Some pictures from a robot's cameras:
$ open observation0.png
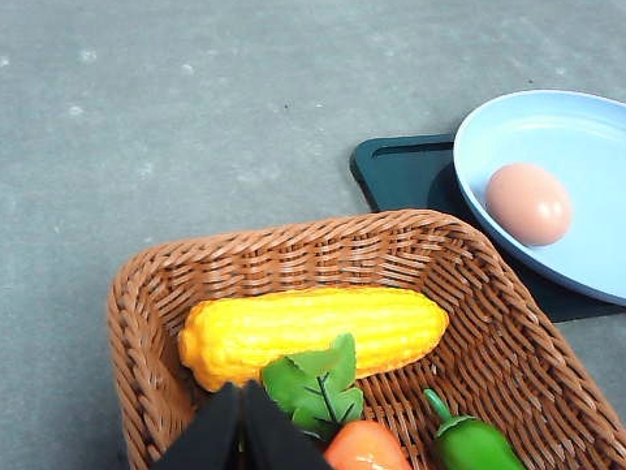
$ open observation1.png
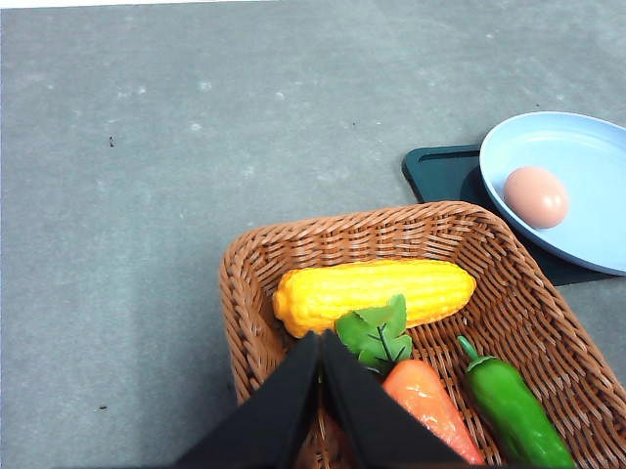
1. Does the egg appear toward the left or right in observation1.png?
right
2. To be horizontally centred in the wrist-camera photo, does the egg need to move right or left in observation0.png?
left
